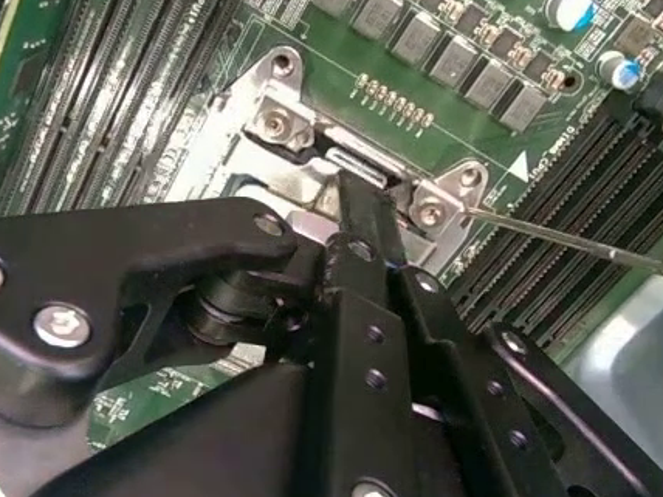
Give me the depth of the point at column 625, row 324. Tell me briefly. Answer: The depth is 18.6 centimeters.
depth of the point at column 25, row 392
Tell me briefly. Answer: Close to 6.4 centimeters.
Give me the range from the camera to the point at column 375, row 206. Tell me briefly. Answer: The camera is 15.1 centimeters from the point at column 375, row 206.
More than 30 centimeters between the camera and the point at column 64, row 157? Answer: no
